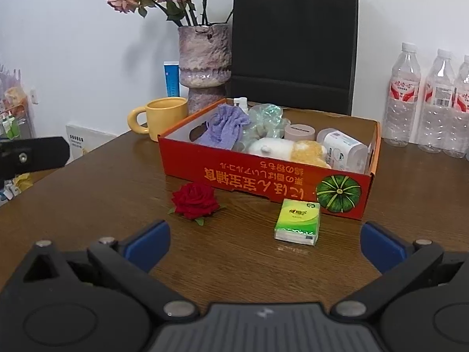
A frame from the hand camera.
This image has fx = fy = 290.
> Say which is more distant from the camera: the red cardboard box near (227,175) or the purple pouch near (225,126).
Looks like the purple pouch.
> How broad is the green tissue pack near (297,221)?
My estimate is 0.051m.
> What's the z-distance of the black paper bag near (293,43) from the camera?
0.531m or so.
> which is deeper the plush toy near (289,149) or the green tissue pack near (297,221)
The plush toy is further away.
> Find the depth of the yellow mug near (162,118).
Approximately 0.576m.
